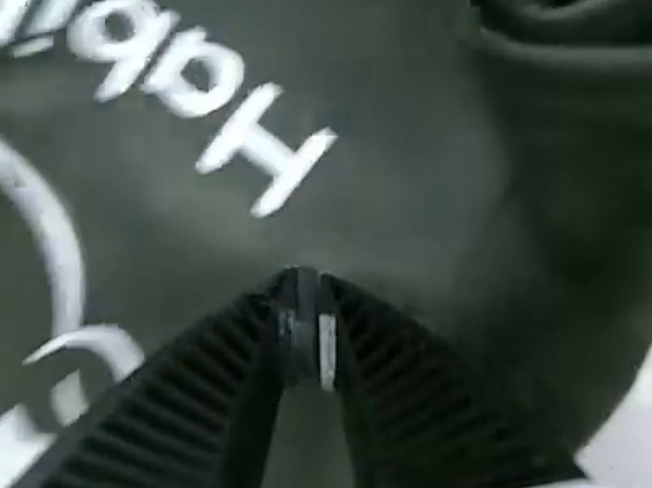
Tell me the distance from the viewpoint to pixel (635,482). Tell me briefly.
Answer: 190 millimetres from the camera.
If I'm looking through this camera, how far away is pixel (300,280)? Tell me briefly.
Answer: Roughly 126 millimetres.
From where this photo was taken, how far away is pixel (334,302)? Tell me briefly.
Answer: Close to 119 millimetres.
